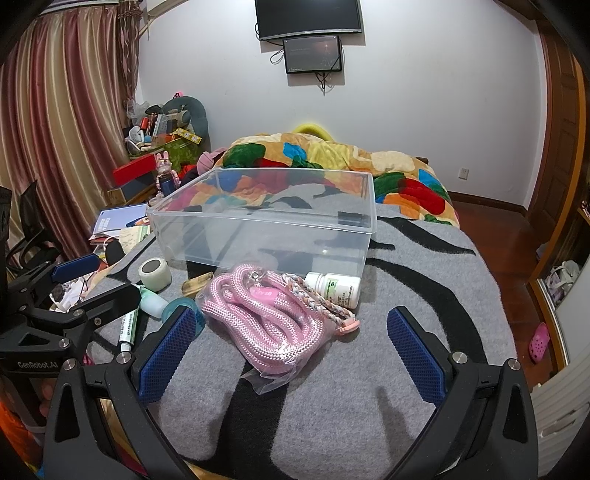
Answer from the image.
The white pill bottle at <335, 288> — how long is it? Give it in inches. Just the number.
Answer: 1.7
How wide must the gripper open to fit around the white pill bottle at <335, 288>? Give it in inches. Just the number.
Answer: 0.9
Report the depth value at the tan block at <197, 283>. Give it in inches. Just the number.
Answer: 9.0
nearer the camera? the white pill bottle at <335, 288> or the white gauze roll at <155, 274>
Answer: white pill bottle
